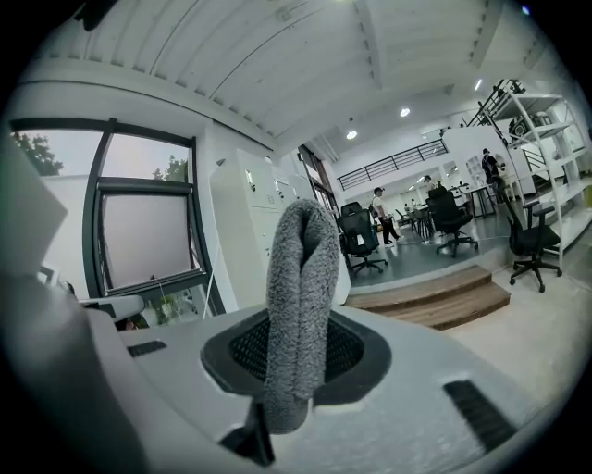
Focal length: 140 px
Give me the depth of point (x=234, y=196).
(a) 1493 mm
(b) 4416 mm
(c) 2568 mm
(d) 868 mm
d

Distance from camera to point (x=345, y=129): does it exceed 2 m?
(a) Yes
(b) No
a

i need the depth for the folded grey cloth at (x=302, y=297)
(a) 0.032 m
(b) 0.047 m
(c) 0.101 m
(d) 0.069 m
d

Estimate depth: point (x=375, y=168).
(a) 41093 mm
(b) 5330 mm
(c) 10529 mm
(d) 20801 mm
b

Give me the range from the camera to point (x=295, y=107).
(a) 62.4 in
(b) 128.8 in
a

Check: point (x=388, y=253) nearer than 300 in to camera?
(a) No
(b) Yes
b

